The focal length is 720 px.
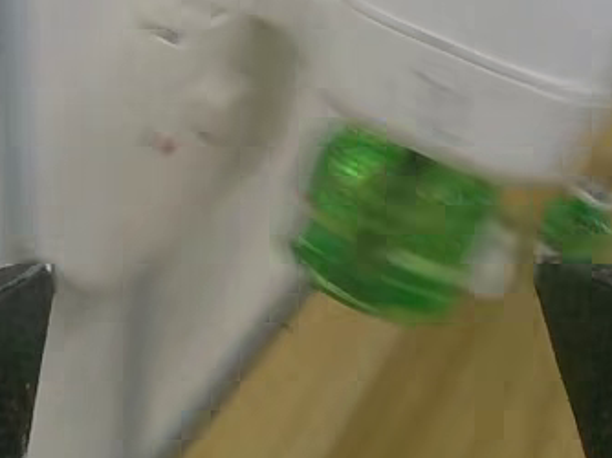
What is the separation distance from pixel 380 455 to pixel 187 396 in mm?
100

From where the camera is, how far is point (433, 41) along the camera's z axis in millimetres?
112

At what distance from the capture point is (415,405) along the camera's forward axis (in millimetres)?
371

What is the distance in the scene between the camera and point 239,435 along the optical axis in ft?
1.15

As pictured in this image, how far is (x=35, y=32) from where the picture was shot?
13.8 cm

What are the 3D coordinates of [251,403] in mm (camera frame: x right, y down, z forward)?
(-28, 87, 364)

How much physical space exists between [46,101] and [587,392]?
0.11m

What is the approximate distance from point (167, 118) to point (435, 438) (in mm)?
244

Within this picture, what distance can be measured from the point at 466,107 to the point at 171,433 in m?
0.29

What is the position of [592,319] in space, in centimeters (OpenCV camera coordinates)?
(3.5, 1.1, 9.4)

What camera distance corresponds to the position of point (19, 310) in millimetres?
87

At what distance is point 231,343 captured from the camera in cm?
39.8

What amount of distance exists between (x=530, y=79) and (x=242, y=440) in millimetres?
274

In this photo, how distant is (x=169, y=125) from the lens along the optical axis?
17.5 cm

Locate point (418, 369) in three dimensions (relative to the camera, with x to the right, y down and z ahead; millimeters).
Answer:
(58, 73, 389)

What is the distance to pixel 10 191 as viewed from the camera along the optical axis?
0.495 ft

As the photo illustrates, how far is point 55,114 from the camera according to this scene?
5.94 inches
